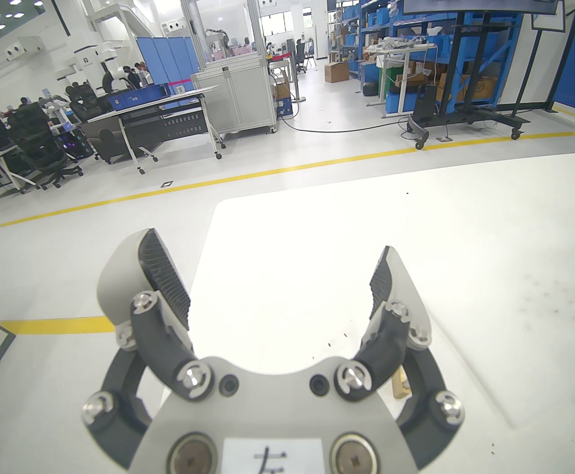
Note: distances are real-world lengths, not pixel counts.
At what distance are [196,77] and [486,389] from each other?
3393 mm

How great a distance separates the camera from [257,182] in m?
2.020

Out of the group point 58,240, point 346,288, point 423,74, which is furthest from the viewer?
point 423,74

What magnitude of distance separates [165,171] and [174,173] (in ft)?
0.638

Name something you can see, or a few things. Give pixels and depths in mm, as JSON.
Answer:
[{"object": "padlock", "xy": [399, 386], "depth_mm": 204}]

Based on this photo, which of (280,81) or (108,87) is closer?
(108,87)

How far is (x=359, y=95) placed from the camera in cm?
372.4

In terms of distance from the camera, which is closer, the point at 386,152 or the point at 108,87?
the point at 386,152

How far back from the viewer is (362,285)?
30.7 centimetres

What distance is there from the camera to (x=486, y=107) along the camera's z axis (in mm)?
2015

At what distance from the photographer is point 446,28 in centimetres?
202.2

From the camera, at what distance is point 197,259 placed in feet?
4.600

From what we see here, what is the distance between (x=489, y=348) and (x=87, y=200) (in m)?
3.363

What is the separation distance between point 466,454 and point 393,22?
15.533ft

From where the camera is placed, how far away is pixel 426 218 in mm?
375

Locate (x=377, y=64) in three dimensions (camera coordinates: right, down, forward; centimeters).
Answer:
(161.0, -282.9, 335.5)

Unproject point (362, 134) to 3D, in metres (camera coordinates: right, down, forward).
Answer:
(0.963, -1.182, 2.440)

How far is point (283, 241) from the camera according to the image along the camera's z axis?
15.44 inches
